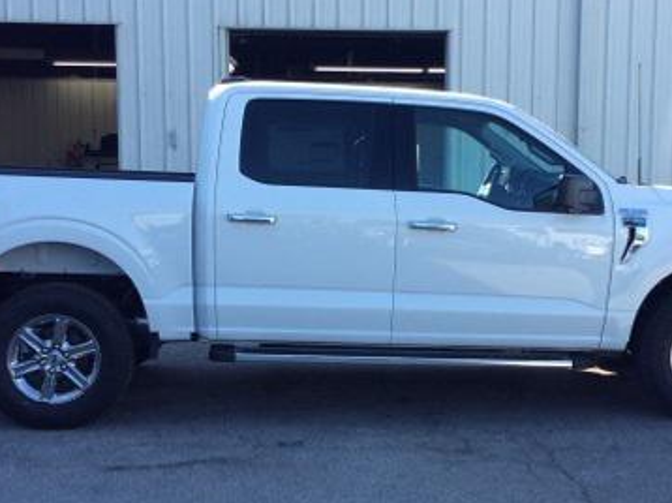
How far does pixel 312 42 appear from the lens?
17.5 meters

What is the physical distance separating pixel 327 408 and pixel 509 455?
5.23ft

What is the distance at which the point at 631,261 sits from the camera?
6770mm

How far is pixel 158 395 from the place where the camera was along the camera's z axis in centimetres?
799

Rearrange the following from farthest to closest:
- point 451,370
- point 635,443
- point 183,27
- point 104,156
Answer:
point 104,156 > point 183,27 > point 451,370 > point 635,443

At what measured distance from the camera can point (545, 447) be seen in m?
6.52

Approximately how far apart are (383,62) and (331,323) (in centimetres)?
1323

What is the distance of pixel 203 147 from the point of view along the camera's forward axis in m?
6.91

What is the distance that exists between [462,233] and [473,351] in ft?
2.46

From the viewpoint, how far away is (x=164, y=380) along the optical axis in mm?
8541

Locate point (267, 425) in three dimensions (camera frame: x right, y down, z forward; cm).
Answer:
(-44, 111, 707)

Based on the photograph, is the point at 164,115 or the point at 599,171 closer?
the point at 599,171

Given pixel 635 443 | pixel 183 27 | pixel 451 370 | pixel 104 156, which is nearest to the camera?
pixel 635 443

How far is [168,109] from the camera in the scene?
47.5 feet

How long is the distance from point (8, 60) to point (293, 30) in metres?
11.7

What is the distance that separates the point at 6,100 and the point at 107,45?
8.04 metres

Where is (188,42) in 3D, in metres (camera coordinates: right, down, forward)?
(-1.89, -2.69, 14.41)

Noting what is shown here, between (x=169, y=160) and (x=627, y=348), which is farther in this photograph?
(x=169, y=160)

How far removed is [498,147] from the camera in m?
6.91

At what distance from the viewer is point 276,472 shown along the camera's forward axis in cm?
602

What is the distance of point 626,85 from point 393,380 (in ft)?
24.6

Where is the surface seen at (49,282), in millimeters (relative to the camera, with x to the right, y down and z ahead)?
(-1773, 195, 6956)

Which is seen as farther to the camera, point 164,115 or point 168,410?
point 164,115
